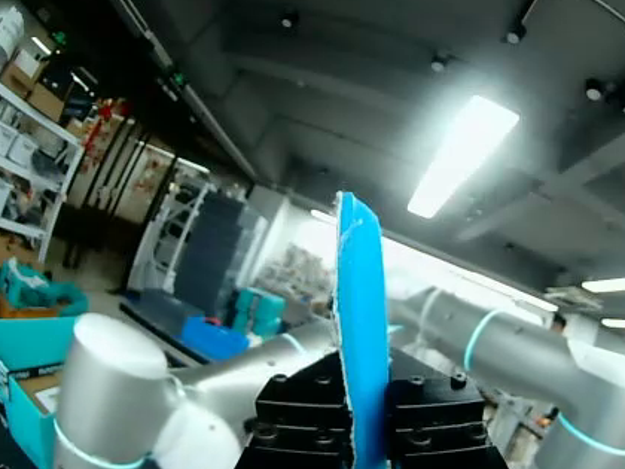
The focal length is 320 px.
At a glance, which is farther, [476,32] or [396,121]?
[396,121]

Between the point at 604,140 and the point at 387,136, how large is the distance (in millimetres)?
2090

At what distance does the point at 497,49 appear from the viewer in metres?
1.498

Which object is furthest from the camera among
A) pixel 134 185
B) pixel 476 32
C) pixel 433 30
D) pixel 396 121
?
pixel 134 185

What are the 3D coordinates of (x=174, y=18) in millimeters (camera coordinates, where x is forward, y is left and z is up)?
(1980, 1240, 1750)

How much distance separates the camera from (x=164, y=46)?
241.8 cm

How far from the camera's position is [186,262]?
2004 mm

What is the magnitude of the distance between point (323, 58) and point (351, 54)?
0.888 ft

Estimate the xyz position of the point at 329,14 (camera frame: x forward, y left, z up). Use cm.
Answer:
(196.6, -5.2, 166.5)

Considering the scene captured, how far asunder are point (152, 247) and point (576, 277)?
586.6 centimetres

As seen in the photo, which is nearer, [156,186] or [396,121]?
[396,121]

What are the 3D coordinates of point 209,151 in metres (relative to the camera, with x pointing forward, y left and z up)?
(4.608, 1.643, 1.272)

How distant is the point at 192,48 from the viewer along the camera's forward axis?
7.745 feet

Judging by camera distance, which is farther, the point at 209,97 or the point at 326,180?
the point at 326,180

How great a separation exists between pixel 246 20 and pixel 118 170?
103.74 inches

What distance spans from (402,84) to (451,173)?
2.790ft

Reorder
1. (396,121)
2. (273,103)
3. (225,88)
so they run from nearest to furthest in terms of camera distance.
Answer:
(396,121)
(225,88)
(273,103)

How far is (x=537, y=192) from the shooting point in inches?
87.28

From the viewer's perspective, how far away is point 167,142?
13.205 feet

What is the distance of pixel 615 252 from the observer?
2.353m

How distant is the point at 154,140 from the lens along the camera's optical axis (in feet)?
13.193

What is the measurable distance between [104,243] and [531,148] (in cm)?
499.4

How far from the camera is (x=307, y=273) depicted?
4817mm
